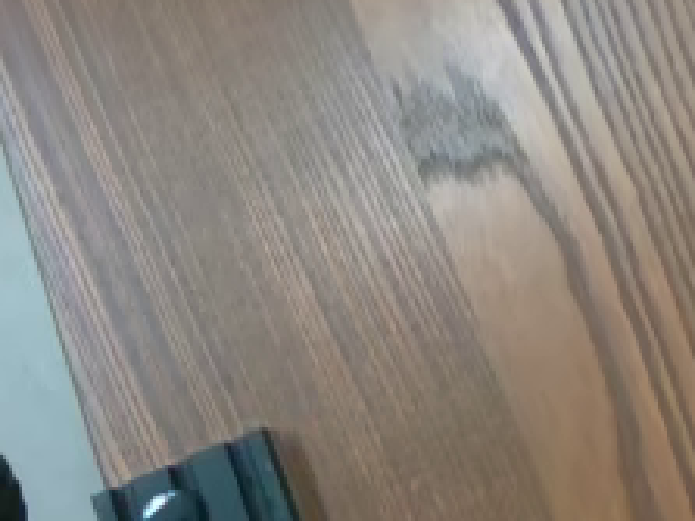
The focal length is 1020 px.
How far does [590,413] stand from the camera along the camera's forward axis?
0.381 meters

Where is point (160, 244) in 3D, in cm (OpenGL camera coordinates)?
(-6.9, 0.7, -40.6)

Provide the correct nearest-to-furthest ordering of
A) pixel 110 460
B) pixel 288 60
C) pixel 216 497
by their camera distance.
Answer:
pixel 216 497 → pixel 110 460 → pixel 288 60

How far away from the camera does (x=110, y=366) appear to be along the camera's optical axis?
1.302 feet

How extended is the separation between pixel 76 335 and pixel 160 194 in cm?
6.0

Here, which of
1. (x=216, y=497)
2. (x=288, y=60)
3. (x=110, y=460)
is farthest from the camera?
(x=288, y=60)

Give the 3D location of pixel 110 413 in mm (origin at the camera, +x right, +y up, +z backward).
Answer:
(-83, -54, -393)

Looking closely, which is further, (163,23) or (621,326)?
(163,23)

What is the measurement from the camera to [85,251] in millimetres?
407

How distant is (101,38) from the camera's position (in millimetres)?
426

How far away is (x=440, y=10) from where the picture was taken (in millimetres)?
420

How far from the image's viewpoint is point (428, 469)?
381 millimetres

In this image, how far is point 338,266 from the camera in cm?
39.9

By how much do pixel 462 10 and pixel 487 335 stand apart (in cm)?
13.7

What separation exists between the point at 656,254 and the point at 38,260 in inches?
9.34

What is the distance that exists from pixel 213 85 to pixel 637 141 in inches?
6.84

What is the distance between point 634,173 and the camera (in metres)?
0.399

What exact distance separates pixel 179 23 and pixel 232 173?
2.71 inches

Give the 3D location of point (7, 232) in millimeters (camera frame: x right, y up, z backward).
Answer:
(-373, 36, -1213)

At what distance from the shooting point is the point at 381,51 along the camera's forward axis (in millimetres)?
417

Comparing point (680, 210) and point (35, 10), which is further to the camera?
point (35, 10)

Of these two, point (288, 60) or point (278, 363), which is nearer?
point (278, 363)

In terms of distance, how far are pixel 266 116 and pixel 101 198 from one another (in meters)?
0.070
